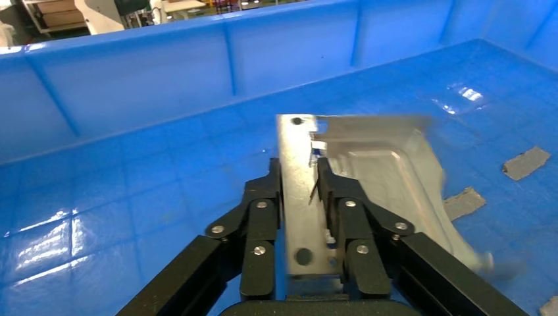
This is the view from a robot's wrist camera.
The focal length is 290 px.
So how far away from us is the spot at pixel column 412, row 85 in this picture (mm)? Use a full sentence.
The range from the camera to the spot at pixel column 412, row 85 is 437 millimeters.
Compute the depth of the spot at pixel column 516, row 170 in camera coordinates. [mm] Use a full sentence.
The spot at pixel column 516, row 170 lies at roughly 311 millimeters from the camera.
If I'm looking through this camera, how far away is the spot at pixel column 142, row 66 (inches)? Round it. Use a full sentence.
The range from the camera to the spot at pixel column 142, row 66 is 12 inches.
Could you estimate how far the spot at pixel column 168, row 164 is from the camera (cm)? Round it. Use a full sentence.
The camera sees the spot at pixel column 168, row 164 at a depth of 31 centimeters.
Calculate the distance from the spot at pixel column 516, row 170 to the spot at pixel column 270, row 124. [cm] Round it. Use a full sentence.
The actual distance between the spot at pixel column 516, row 170 and the spot at pixel column 270, row 124 is close to 28 centimeters.
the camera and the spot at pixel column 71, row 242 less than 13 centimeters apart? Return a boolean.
false
